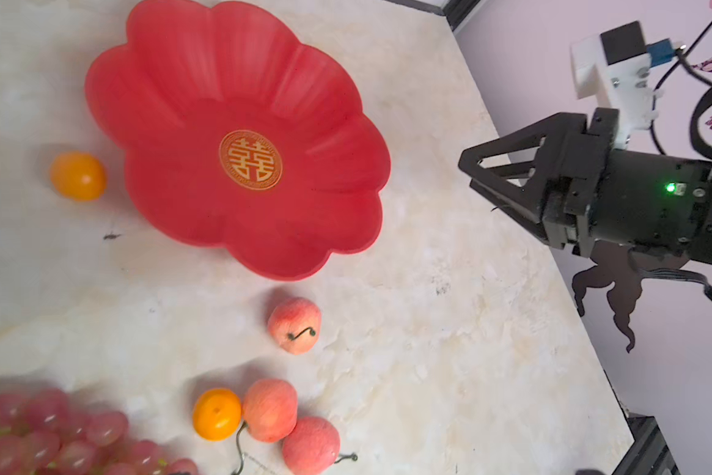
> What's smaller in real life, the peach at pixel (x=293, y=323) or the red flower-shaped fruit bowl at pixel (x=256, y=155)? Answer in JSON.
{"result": "peach"}
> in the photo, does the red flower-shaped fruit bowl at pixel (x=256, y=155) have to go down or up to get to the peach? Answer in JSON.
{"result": "down"}
